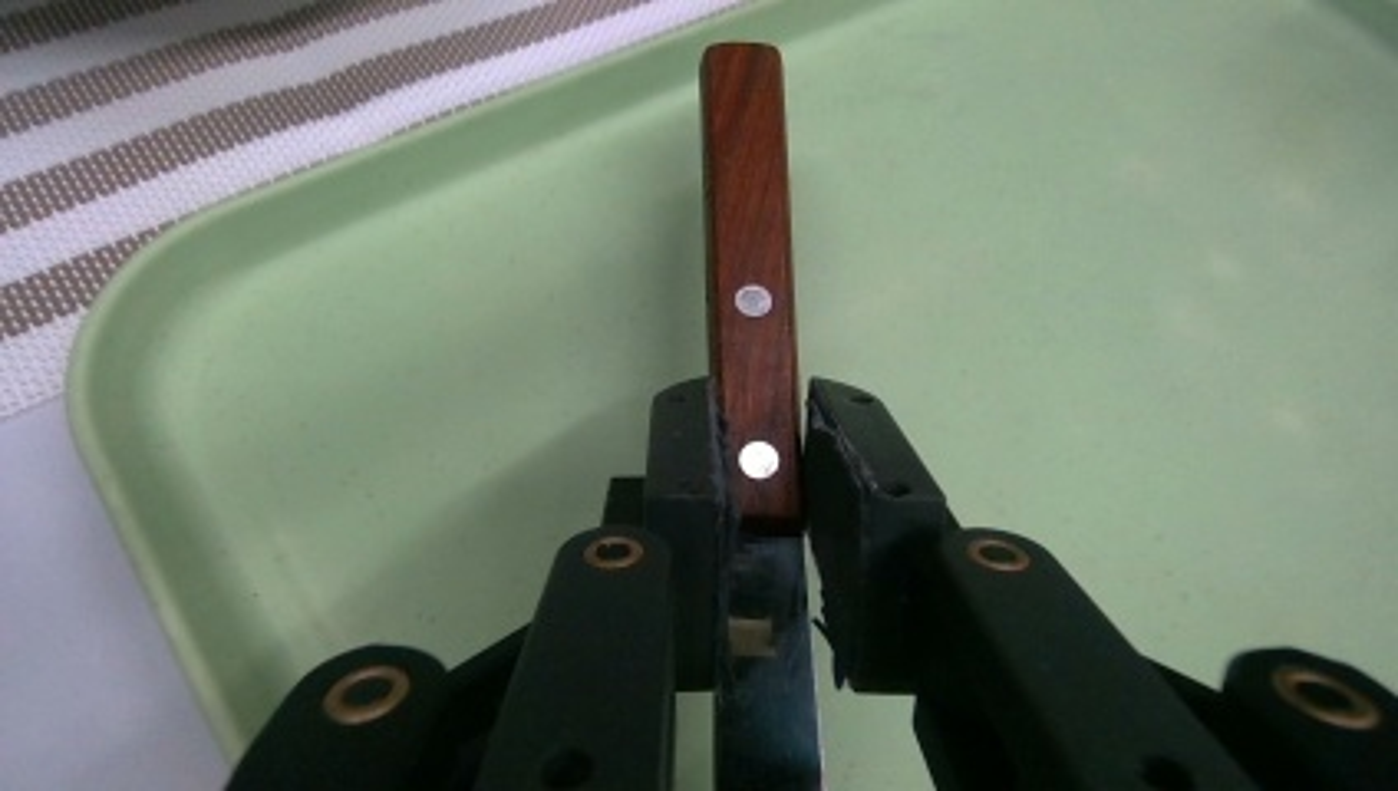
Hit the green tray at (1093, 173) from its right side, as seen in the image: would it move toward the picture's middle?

yes

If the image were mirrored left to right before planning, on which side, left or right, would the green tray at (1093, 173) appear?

left

